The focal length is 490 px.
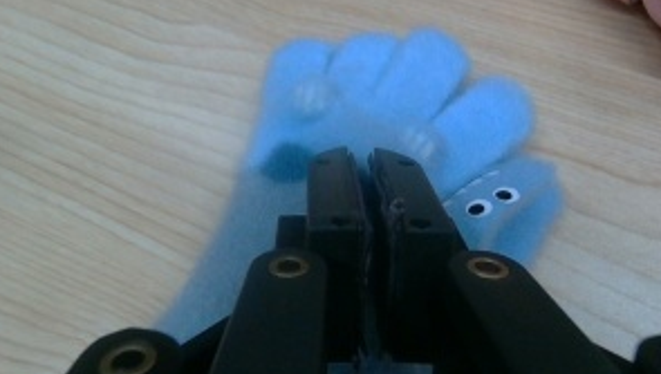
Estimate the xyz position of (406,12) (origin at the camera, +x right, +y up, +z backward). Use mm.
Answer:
(27, 62, -170)

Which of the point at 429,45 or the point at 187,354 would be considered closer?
the point at 187,354

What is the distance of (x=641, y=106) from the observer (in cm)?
14.8

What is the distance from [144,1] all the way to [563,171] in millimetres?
158

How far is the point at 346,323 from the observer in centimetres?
7.7

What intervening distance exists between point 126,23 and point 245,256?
0.368ft

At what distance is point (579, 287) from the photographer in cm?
12.6

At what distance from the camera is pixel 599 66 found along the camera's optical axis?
15.5cm

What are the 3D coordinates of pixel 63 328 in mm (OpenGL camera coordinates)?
(-71, -37, -127)

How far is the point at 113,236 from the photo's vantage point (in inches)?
5.44

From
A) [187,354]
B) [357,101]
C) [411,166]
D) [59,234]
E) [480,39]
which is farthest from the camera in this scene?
[480,39]

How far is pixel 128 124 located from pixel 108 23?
4.9cm

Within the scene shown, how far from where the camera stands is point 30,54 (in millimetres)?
172

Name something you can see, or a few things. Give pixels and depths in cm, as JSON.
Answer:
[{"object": "blue glove", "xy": [397, 104], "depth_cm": 11.6}]

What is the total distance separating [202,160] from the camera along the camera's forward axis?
148 millimetres

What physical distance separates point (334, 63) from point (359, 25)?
0.148 feet

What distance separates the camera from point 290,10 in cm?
17.4

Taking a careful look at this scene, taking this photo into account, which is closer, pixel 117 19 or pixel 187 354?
pixel 187 354
